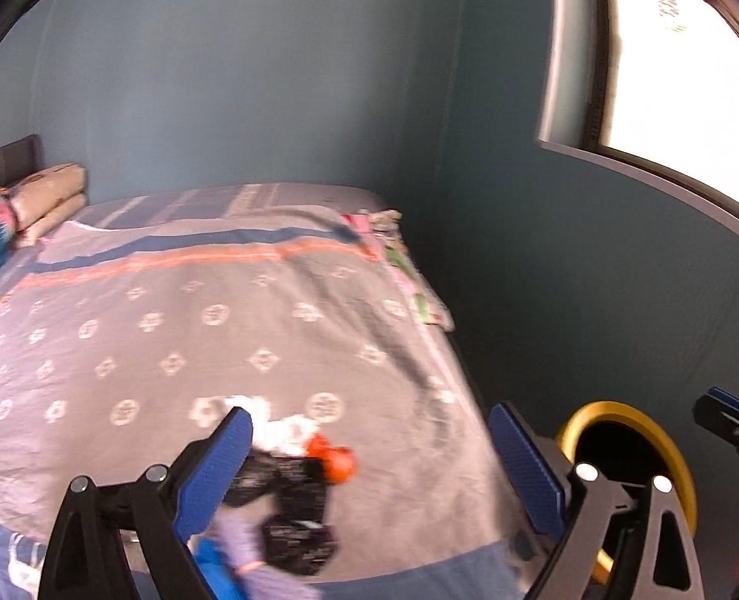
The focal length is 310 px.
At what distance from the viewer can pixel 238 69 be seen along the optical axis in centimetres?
112.4

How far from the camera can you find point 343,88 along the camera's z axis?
126.6 centimetres

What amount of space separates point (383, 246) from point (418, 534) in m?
0.667

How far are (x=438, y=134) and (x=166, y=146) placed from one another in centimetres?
144.6

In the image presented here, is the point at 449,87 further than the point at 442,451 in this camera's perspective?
Yes

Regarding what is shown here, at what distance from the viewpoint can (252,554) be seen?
0.602 ft

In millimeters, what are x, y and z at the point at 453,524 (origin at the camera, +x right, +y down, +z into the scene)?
(87, 229, 250)

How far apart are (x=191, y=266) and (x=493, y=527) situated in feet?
2.348

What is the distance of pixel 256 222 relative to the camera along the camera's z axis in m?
0.779

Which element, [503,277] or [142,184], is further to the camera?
[142,184]

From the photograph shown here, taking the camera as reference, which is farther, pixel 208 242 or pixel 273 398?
pixel 208 242

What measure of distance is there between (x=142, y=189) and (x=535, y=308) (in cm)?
195.0

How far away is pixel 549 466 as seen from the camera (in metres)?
0.068

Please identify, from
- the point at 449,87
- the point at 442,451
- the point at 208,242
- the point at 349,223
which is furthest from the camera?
the point at 449,87

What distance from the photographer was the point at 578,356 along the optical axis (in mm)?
601

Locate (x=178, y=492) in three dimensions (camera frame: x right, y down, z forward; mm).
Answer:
(-51, 49, 59)

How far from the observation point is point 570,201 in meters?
0.632

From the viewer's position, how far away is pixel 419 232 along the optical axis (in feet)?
5.685

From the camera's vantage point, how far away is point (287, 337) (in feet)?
1.551

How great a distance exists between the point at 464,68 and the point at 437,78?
0.166m

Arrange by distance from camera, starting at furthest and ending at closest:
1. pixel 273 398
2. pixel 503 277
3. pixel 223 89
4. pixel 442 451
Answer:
pixel 223 89 → pixel 503 277 → pixel 273 398 → pixel 442 451

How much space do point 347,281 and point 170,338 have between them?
1.089 ft

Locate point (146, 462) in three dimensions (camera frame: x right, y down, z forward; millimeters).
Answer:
(-270, 188, 263)
